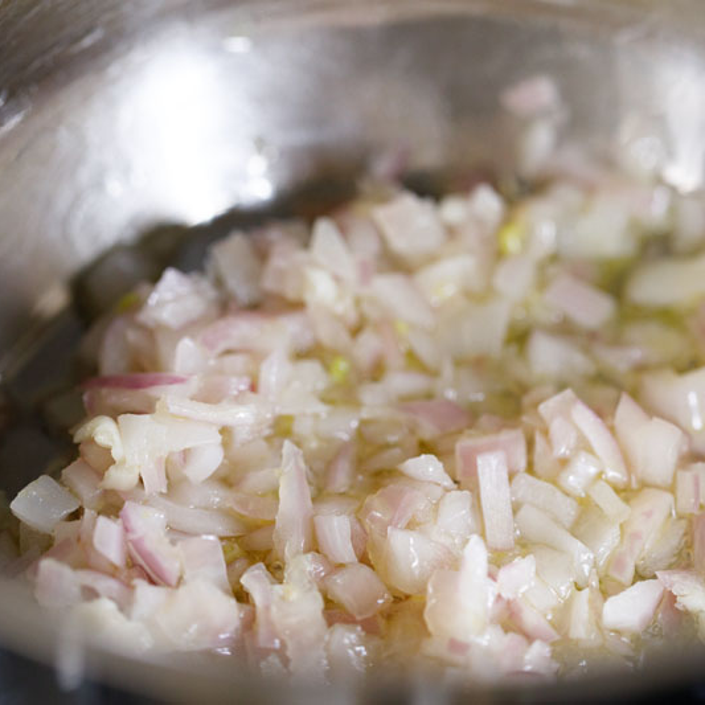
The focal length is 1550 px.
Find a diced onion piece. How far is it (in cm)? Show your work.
Position in the image: (294, 504)
Endpoints: (289, 441), (292, 556)
Size in the image = √((292 - 289)² + (556 - 441)²) = 115 px
True size ≈ 1.4 cm
Distance from the camera = focal length × true size / size in the image = 1550 × 1.4 / 115 = 18.9 cm
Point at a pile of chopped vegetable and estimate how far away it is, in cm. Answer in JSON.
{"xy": [462, 439], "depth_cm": 19.7}
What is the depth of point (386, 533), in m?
0.184
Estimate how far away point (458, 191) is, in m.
0.240
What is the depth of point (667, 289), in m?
0.225
